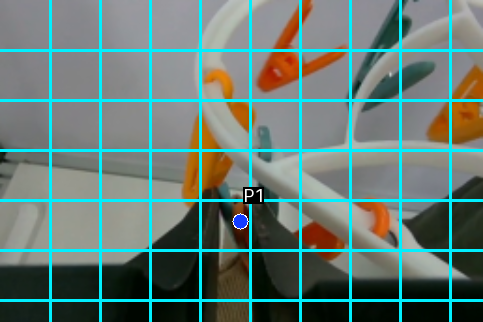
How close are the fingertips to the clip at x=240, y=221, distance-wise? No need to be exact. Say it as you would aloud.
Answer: Sixteen millimetres.
